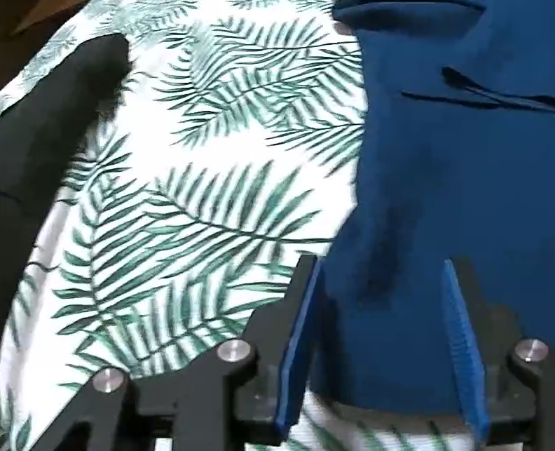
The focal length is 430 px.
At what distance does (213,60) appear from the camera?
13.85 inches

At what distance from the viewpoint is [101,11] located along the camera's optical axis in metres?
0.583

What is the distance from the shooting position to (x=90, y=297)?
8.14 inches

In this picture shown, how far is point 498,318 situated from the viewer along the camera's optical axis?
3.29 inches

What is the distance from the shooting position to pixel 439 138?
0.206 m

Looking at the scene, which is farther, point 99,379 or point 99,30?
point 99,30

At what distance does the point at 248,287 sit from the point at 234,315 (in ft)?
0.049

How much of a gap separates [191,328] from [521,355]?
13.7 centimetres

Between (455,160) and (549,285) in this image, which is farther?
(455,160)

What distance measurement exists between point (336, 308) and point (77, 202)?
0.191 metres

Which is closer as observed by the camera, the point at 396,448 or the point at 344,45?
the point at 396,448

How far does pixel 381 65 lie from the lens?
26.6 cm

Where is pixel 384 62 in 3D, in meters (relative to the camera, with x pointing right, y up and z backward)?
(0.070, 0.110, -0.269)

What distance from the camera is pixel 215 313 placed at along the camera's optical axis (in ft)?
0.590

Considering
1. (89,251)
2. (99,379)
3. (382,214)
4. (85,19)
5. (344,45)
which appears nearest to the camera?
(99,379)

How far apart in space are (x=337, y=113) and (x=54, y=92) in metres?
0.224

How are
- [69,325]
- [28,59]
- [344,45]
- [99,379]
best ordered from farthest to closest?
[28,59] → [344,45] → [69,325] → [99,379]

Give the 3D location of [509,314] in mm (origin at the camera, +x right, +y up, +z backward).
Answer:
(50, -21, -84)

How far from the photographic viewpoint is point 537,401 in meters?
0.061

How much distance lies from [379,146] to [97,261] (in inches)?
6.40

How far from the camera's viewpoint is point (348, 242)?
6.82 inches

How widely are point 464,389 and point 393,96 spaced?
0.194 metres

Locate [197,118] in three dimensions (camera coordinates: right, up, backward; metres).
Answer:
(-0.061, 0.076, -0.308)
